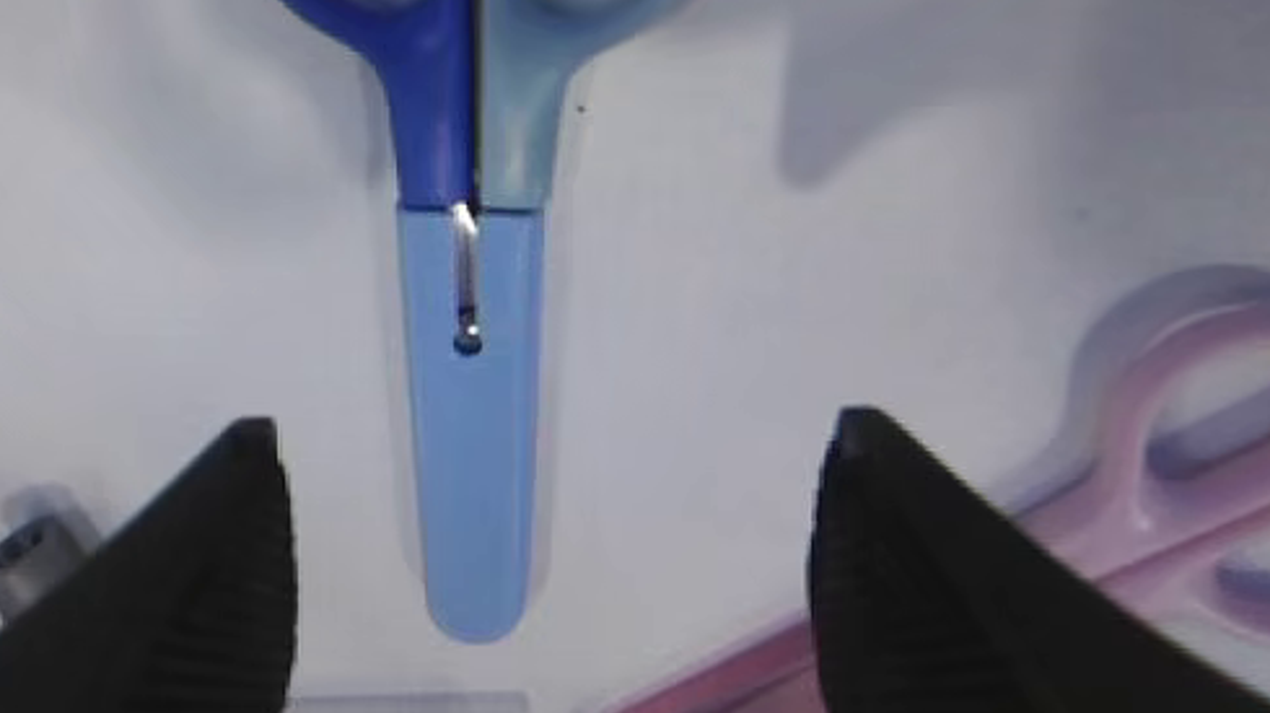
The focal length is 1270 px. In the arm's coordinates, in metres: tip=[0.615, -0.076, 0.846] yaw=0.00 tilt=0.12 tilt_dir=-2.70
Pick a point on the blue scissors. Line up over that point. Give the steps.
Blue scissors: pixel (470, 128)
Where the gripper would land: (578, 212)
Gap right in the picture ~ -0.013 m
Gap up in the picture ~ 0.014 m
Picture right, in the arm's axes = (cos(yaw), sin(yaw)) = (cos(0.00), sin(0.00)) = (1.000, 0.000)
Picture up, in the arm's axes = (-sin(yaw), cos(yaw)) = (0.000, 1.000)
Move = gap right * picture right + gap up * picture up = -0.013 * (1.000, 0.000) + 0.014 * (0.000, 1.000) = (-0.013, 0.014) m
New position = tip + move = (0.615, -0.076) + (-0.013, 0.014) = (0.602, -0.062) m
Length of the move = sqrt((-0.013)**2 + 0.014**2) = 0.019 m
Lined up already (within 0.02 m)? 0.019 < 0.02, so yes
